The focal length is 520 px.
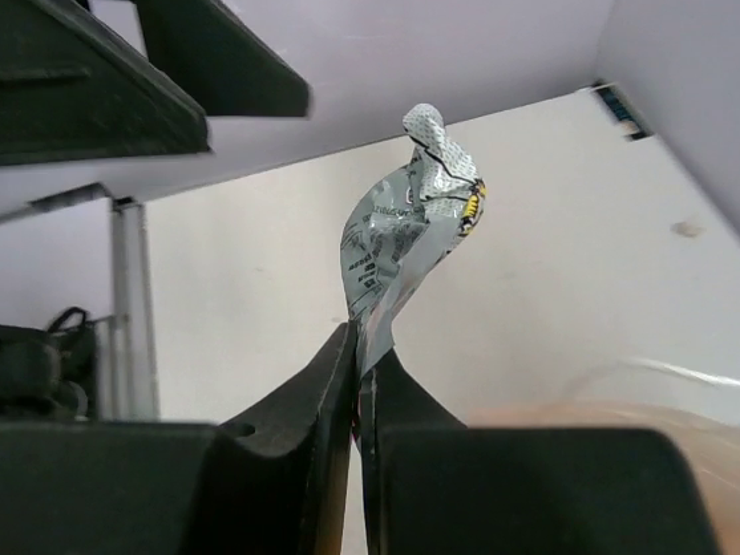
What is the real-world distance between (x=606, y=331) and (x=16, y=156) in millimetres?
558

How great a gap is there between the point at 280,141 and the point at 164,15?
0.534 m

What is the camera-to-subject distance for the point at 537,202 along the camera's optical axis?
66.1 cm

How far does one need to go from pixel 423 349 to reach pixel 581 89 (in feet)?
1.733

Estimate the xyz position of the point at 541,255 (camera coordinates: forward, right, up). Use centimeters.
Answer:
(62.0, 20.6, 2.6)

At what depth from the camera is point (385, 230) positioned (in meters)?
0.132

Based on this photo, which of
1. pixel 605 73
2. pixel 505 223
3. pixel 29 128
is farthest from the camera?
pixel 605 73

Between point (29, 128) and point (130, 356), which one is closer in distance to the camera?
point (29, 128)

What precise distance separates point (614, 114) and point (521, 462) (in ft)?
2.674

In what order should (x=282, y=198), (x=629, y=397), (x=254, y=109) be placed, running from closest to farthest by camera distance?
(x=254, y=109)
(x=629, y=397)
(x=282, y=198)

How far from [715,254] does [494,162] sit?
11.44 inches

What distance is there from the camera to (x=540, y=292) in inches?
23.39

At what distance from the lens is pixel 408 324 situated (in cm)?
58.7

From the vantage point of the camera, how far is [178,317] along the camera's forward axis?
0.613 metres

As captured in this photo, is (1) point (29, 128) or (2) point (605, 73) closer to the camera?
(1) point (29, 128)

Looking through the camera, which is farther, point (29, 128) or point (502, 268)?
point (502, 268)

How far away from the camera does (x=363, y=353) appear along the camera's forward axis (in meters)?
0.116

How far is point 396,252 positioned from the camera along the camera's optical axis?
127mm

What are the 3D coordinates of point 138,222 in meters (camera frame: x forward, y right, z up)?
(0.706, -0.311, 0.074)

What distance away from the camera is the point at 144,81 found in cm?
14.2

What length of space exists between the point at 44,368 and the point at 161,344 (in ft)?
0.461

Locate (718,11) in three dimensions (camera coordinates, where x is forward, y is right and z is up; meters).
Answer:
(0.560, 0.386, 0.295)

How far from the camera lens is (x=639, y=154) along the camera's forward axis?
0.690 metres
